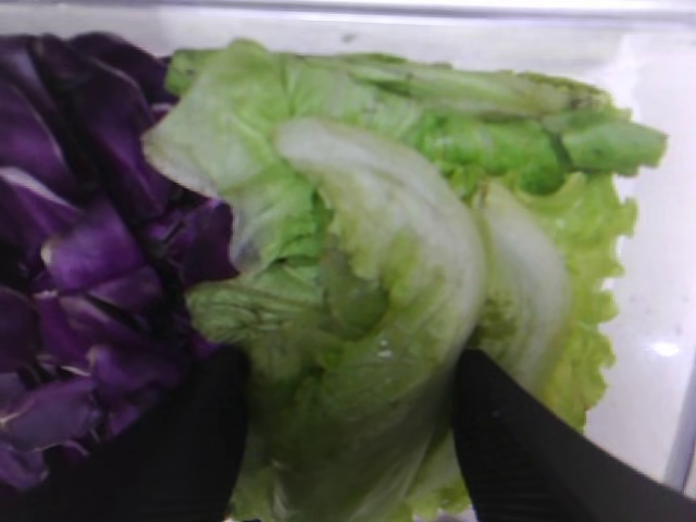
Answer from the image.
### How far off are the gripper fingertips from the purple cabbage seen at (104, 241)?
The fingertips are 2.5 in from the purple cabbage seen at (104, 241).

